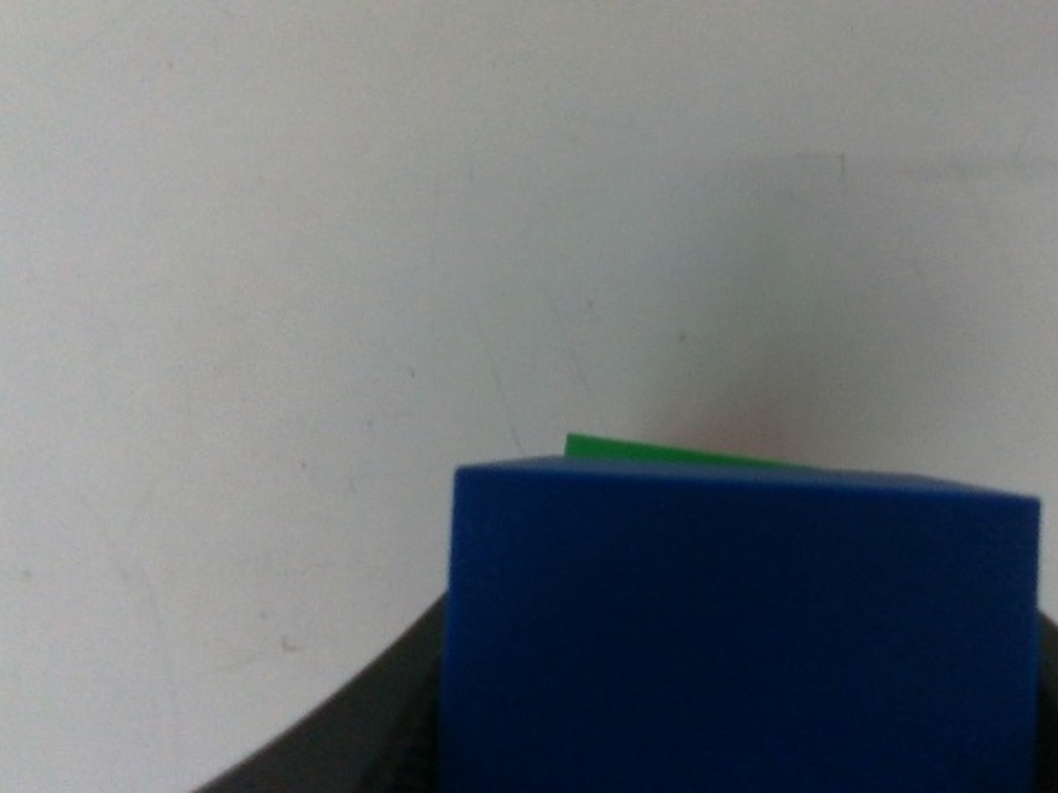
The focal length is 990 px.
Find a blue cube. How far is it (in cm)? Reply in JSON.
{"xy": [739, 628], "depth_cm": 9.1}
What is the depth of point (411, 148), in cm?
31.3
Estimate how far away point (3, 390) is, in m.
0.301
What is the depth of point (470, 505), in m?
0.091
